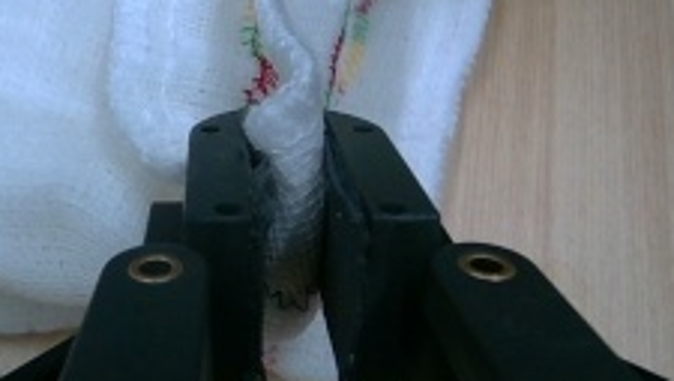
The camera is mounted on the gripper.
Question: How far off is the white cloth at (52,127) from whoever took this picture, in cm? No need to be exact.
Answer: The depth of the white cloth at (52,127) is 10 cm.

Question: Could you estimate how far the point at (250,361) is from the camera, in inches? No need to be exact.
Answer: The camera is separated from the point at (250,361) by 3 in.

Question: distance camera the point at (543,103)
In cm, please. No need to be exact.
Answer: The range from the camera to the point at (543,103) is 18 cm.

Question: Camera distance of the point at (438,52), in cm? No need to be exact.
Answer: The estimated depth of the point at (438,52) from the camera is 18 cm.

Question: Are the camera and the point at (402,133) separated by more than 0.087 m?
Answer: Yes.

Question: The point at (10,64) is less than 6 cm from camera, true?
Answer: No.

